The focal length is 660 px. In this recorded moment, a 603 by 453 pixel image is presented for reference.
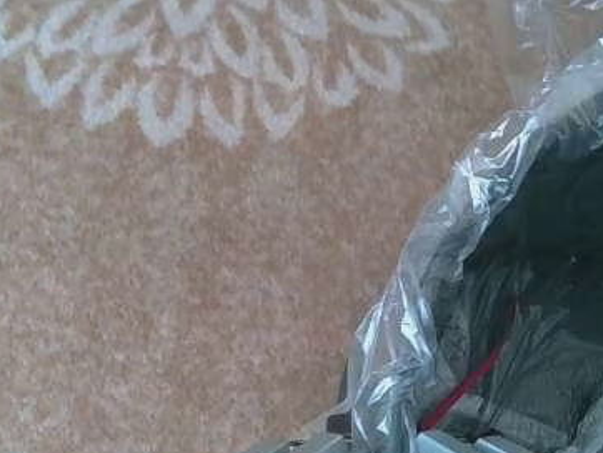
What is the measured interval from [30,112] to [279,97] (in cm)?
17.6

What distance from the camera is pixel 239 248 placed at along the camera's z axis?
1.508 feet

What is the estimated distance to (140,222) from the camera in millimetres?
458

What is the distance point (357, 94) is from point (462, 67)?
0.298ft

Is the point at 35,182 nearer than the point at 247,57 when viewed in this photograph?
Yes

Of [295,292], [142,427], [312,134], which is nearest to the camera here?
[142,427]

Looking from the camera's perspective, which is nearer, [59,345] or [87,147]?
[59,345]

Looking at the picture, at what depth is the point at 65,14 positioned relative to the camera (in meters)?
0.501

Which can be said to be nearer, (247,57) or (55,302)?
(55,302)

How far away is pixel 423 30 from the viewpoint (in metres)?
0.533

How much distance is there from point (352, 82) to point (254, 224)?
0.138 m

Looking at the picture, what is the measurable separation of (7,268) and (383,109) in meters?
0.291

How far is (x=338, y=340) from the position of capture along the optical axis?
447 millimetres

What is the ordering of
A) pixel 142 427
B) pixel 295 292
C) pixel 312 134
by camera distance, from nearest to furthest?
pixel 142 427
pixel 295 292
pixel 312 134

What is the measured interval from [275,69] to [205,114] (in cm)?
6.5

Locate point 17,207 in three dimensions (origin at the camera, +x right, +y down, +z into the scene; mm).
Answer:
(-191, -12, 451)

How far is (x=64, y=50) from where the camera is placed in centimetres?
49.2

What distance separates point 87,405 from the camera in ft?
1.365

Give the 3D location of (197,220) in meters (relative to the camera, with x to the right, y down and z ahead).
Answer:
(-0.072, -0.003, 0.463)

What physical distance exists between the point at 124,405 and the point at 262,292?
4.58 inches

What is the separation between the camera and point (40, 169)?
1.515 feet

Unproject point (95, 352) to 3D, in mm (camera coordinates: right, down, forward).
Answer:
(-133, 82, 427)

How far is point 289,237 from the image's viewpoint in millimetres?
467
